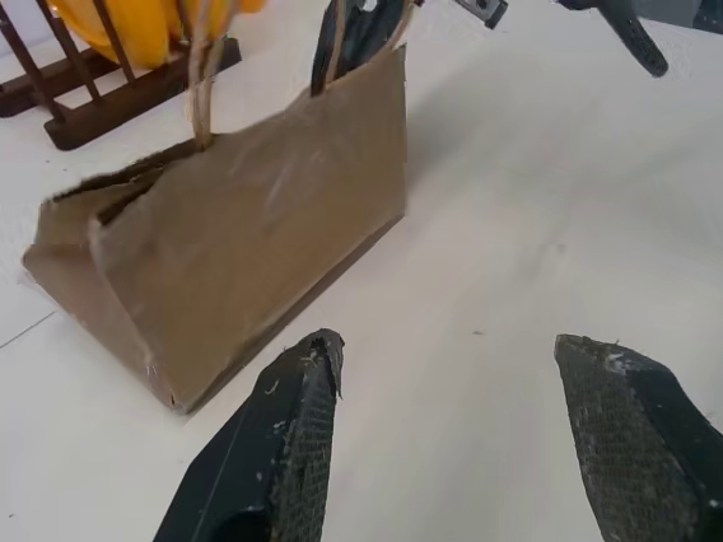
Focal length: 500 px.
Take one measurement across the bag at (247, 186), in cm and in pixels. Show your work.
Physical size ≈ 21.4 cm
Edges: (91, 332), (396, 49)
Size in the image = √((396 − 91)² + (332 − 49)²) = 416 px
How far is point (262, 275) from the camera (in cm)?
26.5
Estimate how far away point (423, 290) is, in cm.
31.5
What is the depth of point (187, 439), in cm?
25.8
